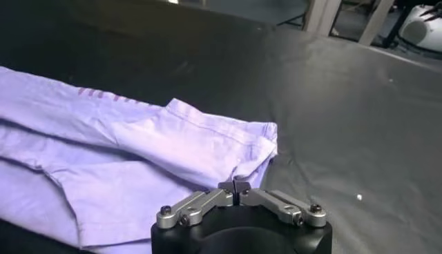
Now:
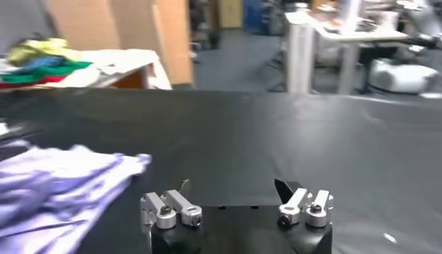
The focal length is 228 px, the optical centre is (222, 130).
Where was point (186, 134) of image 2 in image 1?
[186, 61]
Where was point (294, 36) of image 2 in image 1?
out of view
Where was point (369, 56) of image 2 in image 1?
[413, 2]
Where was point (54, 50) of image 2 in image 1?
out of view
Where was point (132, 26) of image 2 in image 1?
out of view
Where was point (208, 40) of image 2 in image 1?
out of view
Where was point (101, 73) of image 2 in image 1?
out of view
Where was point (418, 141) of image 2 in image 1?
[423, 113]
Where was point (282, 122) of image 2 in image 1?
[291, 66]
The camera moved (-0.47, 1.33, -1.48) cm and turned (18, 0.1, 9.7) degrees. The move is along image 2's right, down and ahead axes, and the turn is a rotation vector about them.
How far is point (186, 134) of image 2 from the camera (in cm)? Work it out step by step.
Match in image 1: (186, 61)
Lens distortion: small
Corrected for the turn = (186, 61) rotated by (-18, -0.1, -9.7) degrees = (182, 141)
Parallax in y = 141 − 134 = 7 px, too small to triangulate
Depth ≈ 46.4 cm
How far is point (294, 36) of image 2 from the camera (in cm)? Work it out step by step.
Match in image 1: out of view, so can't triangulate
Depth ≈ 116.5 cm
